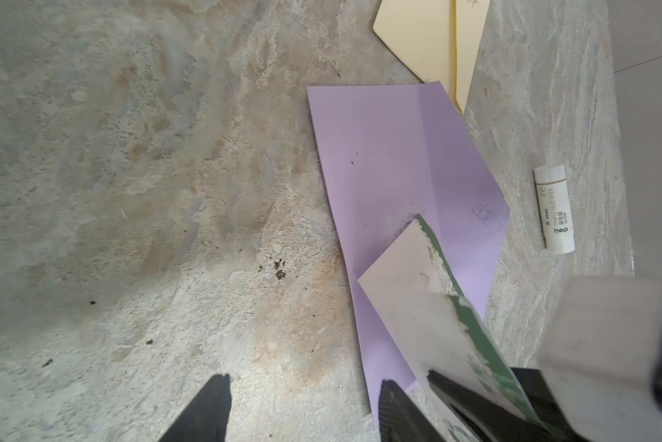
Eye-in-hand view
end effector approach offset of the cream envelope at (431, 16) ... 0.224 metres.
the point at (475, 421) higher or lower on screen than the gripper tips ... Lower.
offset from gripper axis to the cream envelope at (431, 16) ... Right 0.110 metres / up 0.125 metres.
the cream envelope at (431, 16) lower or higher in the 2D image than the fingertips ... Higher.
